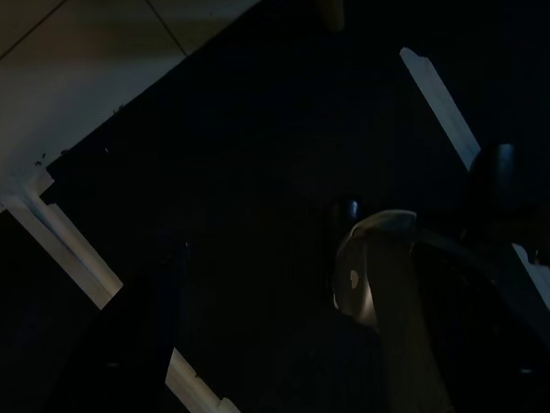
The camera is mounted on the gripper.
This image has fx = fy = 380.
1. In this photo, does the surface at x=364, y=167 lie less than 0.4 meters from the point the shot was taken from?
Nope
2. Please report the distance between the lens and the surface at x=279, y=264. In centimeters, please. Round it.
63 centimeters
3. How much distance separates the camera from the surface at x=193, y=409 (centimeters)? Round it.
67 centimeters
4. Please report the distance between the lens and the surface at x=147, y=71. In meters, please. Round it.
0.60 meters
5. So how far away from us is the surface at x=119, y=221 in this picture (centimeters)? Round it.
63 centimeters
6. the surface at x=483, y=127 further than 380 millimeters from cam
Yep
